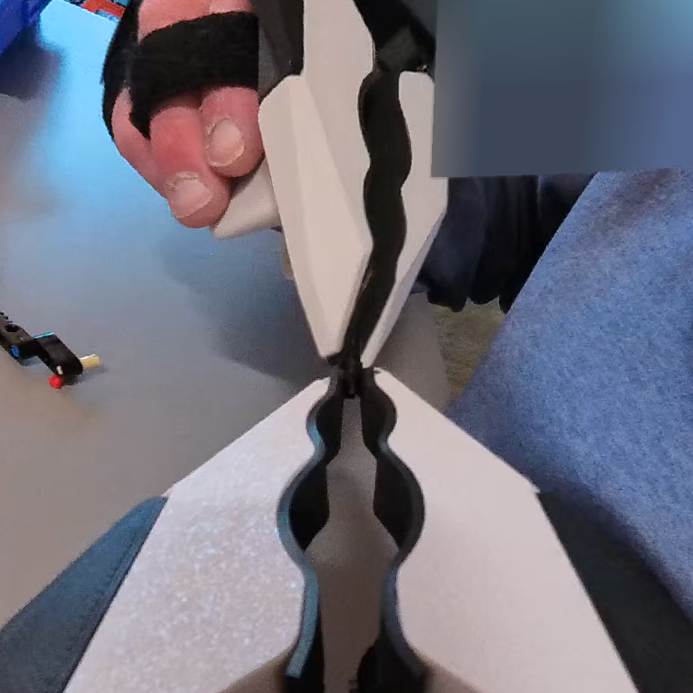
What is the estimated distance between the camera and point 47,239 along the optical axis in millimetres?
310

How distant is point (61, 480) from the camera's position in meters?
0.209

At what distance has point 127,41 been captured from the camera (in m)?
0.220

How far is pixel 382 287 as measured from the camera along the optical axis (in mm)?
158

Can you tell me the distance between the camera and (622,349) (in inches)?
9.23

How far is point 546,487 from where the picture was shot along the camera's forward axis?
0.713ft

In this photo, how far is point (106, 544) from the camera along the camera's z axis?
8.2 centimetres

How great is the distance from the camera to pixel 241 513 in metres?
0.088

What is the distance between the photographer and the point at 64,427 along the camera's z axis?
22.7cm
